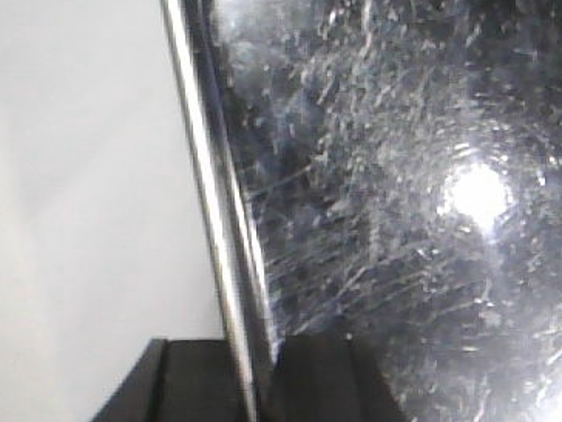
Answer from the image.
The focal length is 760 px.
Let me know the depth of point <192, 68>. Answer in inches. ~6.1 in
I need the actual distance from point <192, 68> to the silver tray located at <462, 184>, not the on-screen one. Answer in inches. ~2.3 in
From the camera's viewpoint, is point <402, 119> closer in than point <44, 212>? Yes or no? yes
